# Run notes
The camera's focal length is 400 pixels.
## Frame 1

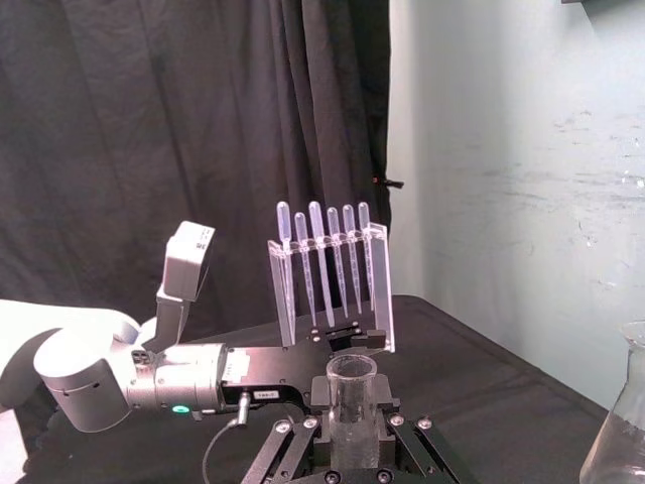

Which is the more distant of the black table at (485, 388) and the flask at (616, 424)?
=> Comparing how far the black table at (485, 388) and the flask at (616, 424) are from the camera, the farther is the black table.
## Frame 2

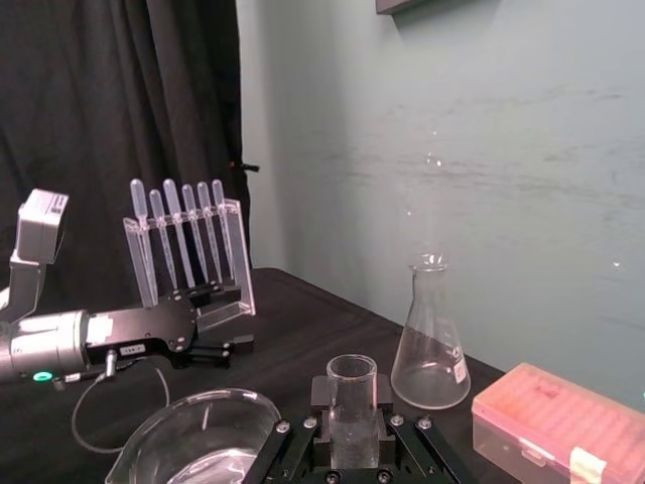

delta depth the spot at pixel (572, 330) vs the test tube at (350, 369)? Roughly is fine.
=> Taking the test tube at (350, 369) as the reference, the spot at pixel (572, 330) is farther away by 51 cm.
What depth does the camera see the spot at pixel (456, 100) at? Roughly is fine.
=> The spot at pixel (456, 100) is at a depth of 73 cm.
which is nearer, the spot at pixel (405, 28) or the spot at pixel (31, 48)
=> Measured from the camera, the closer of the spot at pixel (405, 28) and the spot at pixel (31, 48) is the spot at pixel (405, 28).
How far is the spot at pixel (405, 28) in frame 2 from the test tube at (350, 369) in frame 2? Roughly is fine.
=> The direct distance between the spot at pixel (405, 28) in frame 2 and the test tube at (350, 369) in frame 2 works out to 81 cm.
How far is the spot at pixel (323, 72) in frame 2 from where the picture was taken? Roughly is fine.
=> Seen from the camera, the spot at pixel (323, 72) in frame 2 lies at a depth of 102 cm.
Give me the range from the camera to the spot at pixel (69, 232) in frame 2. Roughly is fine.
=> Seen from the camera, the spot at pixel (69, 232) in frame 2 lies at a depth of 113 cm.
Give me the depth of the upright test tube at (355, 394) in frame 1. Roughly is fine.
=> From the look of it, the upright test tube at (355, 394) in frame 1 is 14 cm from the camera.
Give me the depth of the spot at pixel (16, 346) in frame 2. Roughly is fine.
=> In camera coordinates, the spot at pixel (16, 346) in frame 2 has a depth of 34 cm.
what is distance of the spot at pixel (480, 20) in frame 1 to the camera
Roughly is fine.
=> Looking through the camera, the spot at pixel (480, 20) in frame 1 is about 88 cm away.
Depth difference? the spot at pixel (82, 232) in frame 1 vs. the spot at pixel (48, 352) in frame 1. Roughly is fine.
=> The depth of the spot at pixel (82, 232) in frame 1 exceeds that of the spot at pixel (48, 352) in frame 1 by 87 cm.
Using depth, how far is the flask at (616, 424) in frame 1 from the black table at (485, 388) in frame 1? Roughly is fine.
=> Straight-line distance, the flask at (616, 424) in frame 1 to the black table at (485, 388) in frame 1: 19 cm.
